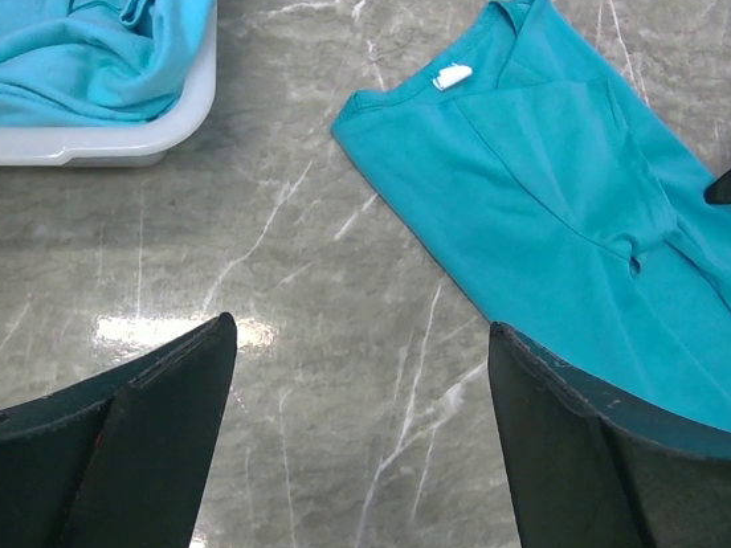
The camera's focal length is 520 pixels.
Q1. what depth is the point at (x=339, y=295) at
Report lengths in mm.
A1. 341

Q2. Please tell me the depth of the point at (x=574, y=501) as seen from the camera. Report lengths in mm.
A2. 83

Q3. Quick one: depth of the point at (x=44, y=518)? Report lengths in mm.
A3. 68

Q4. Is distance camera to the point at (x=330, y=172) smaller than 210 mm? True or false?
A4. false

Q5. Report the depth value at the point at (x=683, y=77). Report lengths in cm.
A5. 44.5

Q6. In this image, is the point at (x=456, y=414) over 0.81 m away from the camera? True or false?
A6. false

